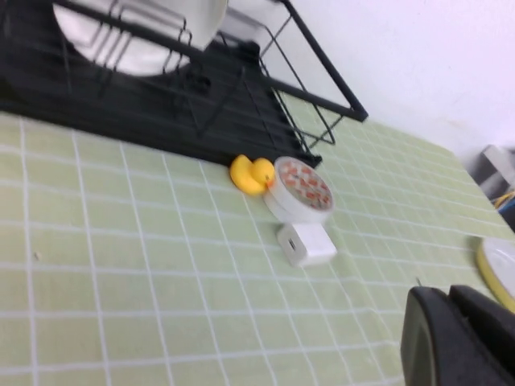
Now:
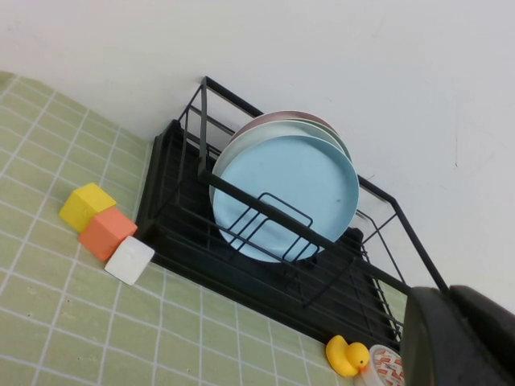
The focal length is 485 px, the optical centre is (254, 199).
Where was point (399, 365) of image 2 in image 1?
[306, 173]
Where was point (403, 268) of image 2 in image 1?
[303, 76]
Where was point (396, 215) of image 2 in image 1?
[291, 18]
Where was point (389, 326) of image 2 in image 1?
[294, 137]
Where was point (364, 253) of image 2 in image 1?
[263, 68]
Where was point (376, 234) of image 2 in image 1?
[273, 43]
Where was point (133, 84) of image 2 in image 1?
out of view
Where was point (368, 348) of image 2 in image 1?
[273, 162]
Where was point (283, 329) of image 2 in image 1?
[181, 161]
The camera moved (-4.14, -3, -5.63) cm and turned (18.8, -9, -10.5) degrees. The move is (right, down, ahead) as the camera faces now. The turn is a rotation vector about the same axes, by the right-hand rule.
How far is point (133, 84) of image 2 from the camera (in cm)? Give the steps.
Match in image 1: out of view, so can't triangulate
Depth by eye ≈ 72.4 cm
